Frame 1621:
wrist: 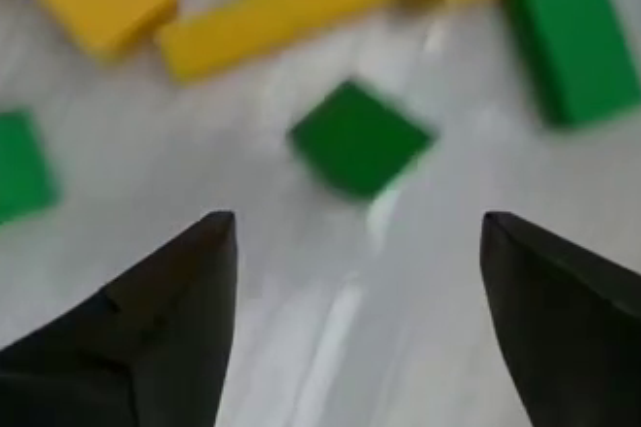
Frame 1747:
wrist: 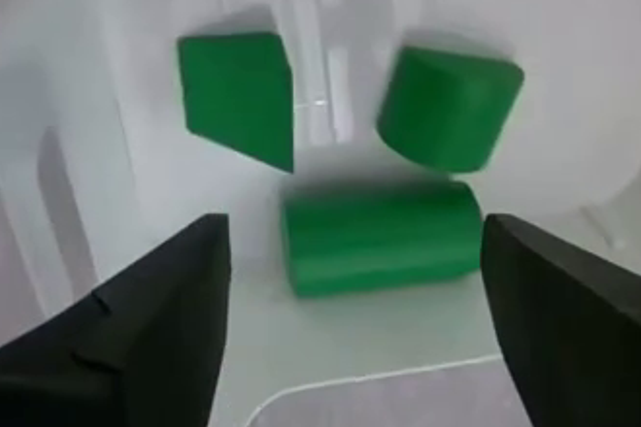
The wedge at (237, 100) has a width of 0.032 m.
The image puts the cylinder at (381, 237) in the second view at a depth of 0.201 m.
